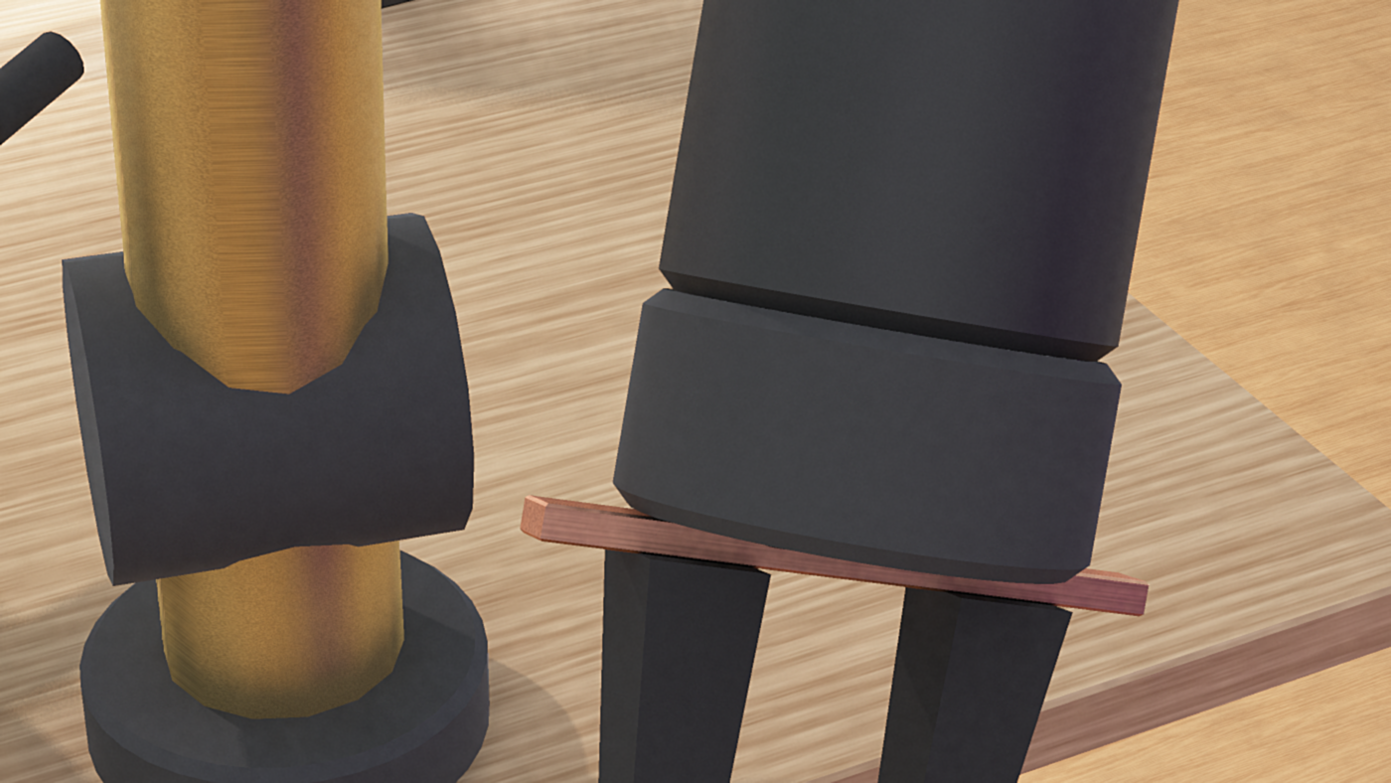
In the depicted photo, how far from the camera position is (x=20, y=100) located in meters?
1.14

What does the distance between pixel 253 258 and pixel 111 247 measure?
43.8 centimetres

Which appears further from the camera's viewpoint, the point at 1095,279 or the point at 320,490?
the point at 320,490

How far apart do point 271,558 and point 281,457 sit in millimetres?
47

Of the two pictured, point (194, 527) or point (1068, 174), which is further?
point (194, 527)

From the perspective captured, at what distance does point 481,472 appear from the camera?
117.7 centimetres

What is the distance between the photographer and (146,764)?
0.98m

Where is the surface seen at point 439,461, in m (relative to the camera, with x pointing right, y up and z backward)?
(-0.079, -0.022, -0.944)

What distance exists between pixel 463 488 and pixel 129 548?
104mm

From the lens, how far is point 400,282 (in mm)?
944

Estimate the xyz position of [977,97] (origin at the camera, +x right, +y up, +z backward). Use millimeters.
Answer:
(42, 44, -458)

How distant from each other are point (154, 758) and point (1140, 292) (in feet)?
6.54

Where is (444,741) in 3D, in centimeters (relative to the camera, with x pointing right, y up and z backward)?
(-8.2, -11.4, -100.3)

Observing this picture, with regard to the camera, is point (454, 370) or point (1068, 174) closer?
point (1068, 174)

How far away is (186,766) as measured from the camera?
0.98 metres

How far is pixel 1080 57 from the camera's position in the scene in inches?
18.22

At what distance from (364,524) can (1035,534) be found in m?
0.51

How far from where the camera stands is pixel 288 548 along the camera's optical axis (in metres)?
0.96

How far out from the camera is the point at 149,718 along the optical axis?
99.6 cm

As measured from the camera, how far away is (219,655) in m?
0.99

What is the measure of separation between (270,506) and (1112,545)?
351 mm
